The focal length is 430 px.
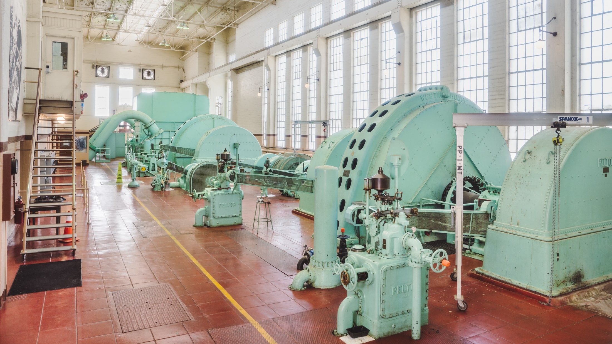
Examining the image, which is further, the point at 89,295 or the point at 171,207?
the point at 171,207

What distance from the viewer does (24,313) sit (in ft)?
17.3

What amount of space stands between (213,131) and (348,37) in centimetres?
798

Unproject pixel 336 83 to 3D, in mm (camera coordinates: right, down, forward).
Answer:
(1520, -4415, 21609)

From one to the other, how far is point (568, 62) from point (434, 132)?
19.3ft

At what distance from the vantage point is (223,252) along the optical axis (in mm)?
8234

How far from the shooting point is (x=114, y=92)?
3928cm

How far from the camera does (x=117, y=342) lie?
4.55 meters

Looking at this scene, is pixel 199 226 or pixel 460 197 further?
pixel 199 226

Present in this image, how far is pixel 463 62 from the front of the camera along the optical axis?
14867 millimetres

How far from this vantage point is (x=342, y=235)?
6.67m

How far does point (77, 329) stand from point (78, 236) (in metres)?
5.12

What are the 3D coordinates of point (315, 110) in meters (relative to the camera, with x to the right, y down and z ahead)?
(0.50, -3.30, 23.14)

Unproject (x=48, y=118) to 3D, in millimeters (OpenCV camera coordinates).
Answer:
(-7852, -1648, 13219)

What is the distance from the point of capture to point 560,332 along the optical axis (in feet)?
15.8

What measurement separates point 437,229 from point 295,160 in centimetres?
914

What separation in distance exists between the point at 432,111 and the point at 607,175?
298cm

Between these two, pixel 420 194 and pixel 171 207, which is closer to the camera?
pixel 420 194

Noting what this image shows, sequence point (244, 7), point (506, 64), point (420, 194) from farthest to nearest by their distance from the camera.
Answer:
point (244, 7) → point (506, 64) → point (420, 194)

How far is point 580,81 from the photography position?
11492mm

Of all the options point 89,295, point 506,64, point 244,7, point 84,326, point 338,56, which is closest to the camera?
point 84,326

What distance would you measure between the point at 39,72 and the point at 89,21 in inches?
1114

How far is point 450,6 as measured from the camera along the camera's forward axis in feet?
49.7
